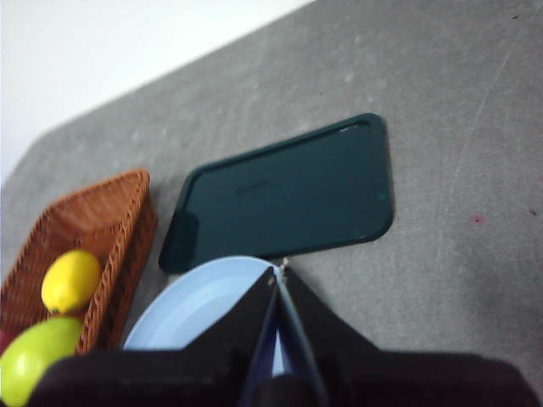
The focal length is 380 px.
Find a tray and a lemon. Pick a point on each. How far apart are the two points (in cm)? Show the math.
Tray: pixel (283, 196), depth ≈ 40.9 cm
Lemon: pixel (72, 281), depth ≈ 41.5 cm
Offset across the image ≈ 24.6 cm
Depth offset = 41.5 - 40.9 = 0.6 cm
Total distance = √(offset across the image² + depth offset²) = √(24.6² + 0.6²) = 24.6 cm
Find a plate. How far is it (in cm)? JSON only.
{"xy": [198, 301], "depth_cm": 37.6}
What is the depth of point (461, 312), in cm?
26.5
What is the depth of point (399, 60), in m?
0.459
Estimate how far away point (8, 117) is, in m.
0.954
